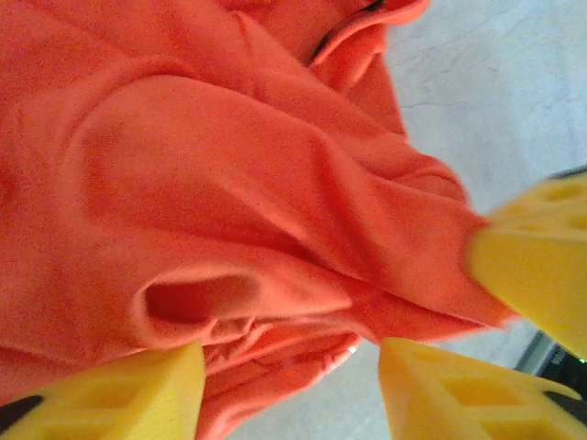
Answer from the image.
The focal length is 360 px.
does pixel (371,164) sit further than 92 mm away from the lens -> yes
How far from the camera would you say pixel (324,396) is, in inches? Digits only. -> 7.0
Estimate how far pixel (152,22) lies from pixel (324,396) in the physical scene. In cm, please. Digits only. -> 17.5
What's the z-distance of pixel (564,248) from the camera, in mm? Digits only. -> 87
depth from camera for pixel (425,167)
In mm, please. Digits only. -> 139
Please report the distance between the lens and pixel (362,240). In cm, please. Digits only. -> 11.2
